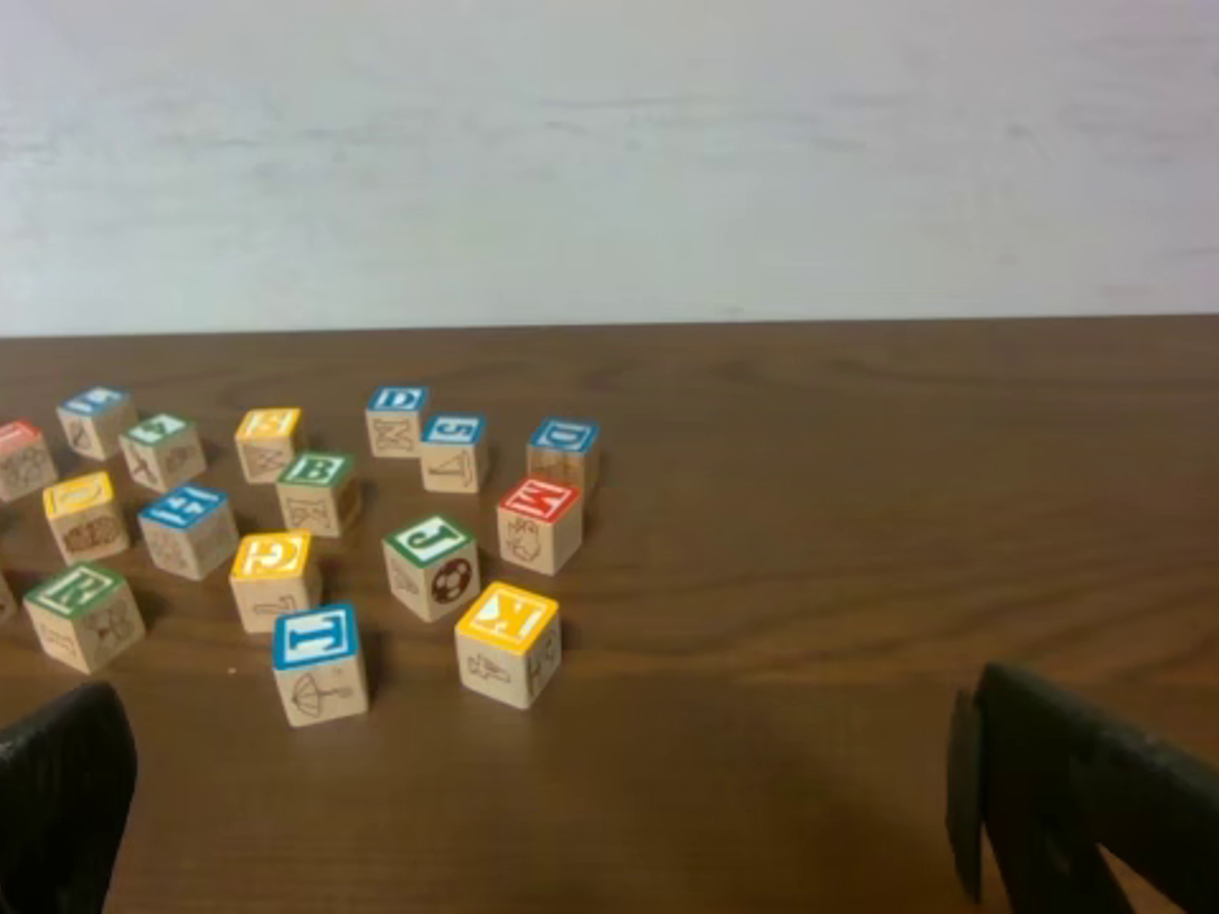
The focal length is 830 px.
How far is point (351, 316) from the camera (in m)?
0.625
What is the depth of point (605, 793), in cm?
27.6
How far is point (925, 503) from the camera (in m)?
0.407
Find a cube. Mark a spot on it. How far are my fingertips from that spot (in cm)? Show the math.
Where the fingertips would meet: pixel (531, 755), depth ≈ 9.5 cm
Cube: pixel (509, 635), depth ≈ 30.0 cm
Forward = object depth - fingertip depth = 30.0 - 9.5 = 20.5 cm
Right of the fingertips ≈ -0.8 cm
Down from the fingertips ≈ 3.2 cm
Total distance = √(forward² + right² + down²) = √(20.5² + (-0.8)² + 3.2²) = 20.8 cm
